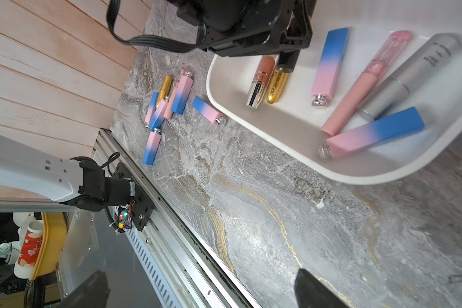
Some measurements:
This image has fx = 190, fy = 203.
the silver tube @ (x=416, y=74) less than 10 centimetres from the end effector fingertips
No.
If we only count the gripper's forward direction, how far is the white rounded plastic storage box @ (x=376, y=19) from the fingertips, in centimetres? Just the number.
19.7
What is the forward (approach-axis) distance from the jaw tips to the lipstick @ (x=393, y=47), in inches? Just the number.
6.2
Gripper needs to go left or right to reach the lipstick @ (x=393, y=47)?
right
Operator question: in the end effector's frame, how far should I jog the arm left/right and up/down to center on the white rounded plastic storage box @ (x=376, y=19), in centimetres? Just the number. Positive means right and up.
18.6, 13.1
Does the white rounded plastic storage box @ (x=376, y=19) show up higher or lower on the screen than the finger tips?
Higher.
